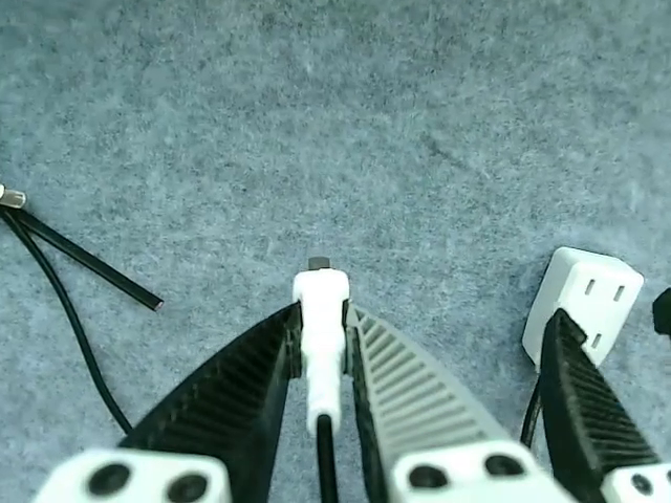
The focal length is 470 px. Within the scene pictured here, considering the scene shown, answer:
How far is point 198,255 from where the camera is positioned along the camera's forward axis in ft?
0.646

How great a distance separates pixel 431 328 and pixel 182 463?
0.150m

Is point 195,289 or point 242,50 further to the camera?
point 195,289

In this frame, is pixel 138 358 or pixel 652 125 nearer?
pixel 652 125

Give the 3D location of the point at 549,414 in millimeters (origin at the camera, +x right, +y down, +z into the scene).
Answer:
(67, 51, 148)

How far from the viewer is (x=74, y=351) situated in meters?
0.210

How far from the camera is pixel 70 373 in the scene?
0.701ft

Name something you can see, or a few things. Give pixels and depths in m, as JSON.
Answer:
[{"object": "white plug", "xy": [318, 356], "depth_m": 0.123}]

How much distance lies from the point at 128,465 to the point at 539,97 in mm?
178

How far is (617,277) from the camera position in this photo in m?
0.182

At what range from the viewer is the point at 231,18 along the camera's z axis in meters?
0.170

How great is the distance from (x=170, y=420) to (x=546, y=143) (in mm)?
167

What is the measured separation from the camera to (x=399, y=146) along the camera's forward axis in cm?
18.5

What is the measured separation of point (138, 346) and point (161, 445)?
143 mm

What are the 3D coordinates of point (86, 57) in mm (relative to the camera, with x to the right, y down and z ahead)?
(-91, -71, 173)

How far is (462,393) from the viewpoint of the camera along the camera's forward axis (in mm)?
94

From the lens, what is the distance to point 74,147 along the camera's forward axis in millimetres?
183

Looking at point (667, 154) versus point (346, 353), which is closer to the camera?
point (346, 353)
